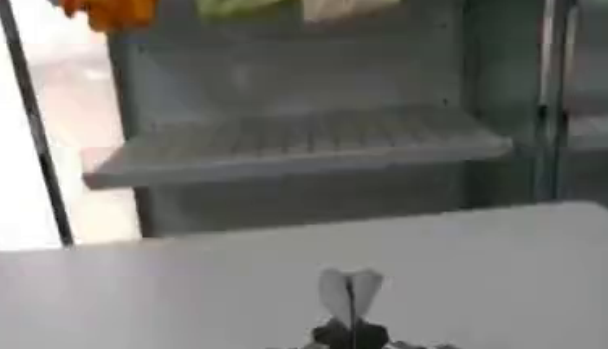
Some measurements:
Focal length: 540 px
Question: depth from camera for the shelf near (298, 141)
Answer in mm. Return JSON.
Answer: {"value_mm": 1228}

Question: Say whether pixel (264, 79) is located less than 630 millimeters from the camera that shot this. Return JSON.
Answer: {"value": false}

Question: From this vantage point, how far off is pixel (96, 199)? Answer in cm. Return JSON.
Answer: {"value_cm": 180.9}

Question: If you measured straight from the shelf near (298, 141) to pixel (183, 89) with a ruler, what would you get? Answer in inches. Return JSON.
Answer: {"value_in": 16.7}

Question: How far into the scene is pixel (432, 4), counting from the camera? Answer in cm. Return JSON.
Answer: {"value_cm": 139.5}

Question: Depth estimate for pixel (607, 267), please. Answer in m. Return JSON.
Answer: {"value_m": 0.443}

